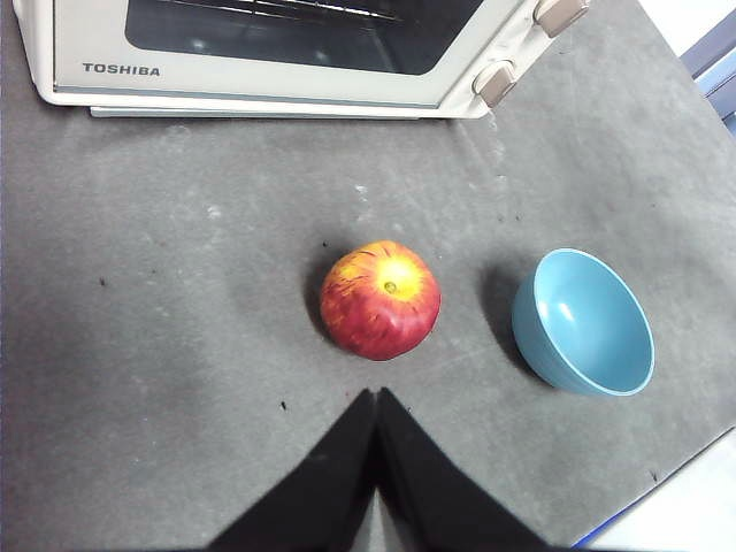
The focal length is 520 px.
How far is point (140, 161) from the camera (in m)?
0.348
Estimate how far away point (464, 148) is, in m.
0.525
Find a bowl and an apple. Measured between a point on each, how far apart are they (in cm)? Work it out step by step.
Bowl: at (584, 323), depth ~ 46.3 cm
Apple: at (381, 299), depth ~ 30.8 cm
Offset in the image plane ~ 18.3 cm
Depth offset = 46.3 - 30.8 = 15.5 cm
Straight-line distance = sqrt(offset in the image plane**2 + depth offset**2) = sqrt(18.3**2 + 15.5**2) = 24.0 cm
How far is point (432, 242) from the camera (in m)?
0.445
